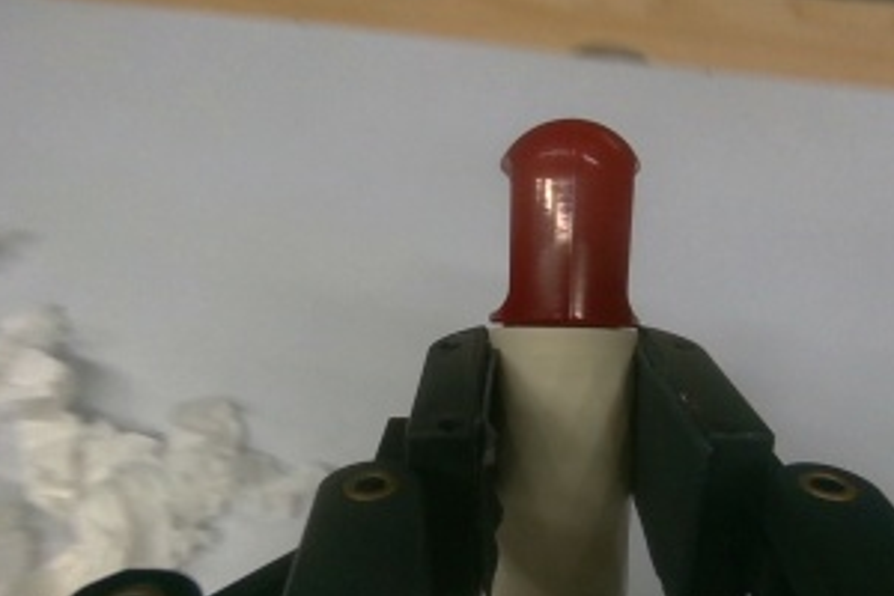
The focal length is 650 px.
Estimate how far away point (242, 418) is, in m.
0.214
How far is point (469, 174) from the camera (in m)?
0.262
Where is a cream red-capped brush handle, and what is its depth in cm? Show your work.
Pixel: (561, 263)
Opposite edges: (505, 415), (627, 415)
Apparent size = 627 - 505 = 122 px
Physical size ≈ 1.8 cm
Distance from the camera = focal length × physical size / apparent size = 650 × 1.8 / 122 = 9.6 cm
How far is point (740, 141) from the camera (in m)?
0.260
